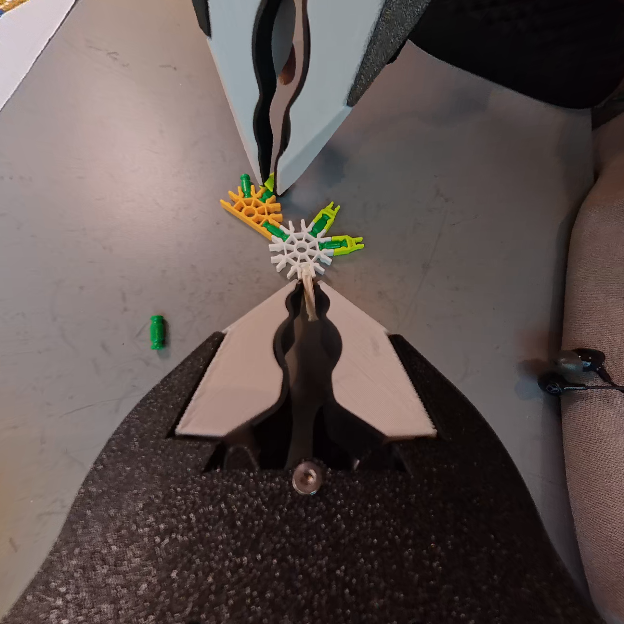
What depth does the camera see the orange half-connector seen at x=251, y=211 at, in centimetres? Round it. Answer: 16 centimetres
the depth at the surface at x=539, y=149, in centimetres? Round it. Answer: 19 centimetres
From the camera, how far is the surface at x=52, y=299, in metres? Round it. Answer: 0.14 metres
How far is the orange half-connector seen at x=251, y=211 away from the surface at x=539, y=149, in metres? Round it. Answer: 0.22 metres
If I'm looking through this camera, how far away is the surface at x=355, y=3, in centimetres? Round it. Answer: 9 centimetres
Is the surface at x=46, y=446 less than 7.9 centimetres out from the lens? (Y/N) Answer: N
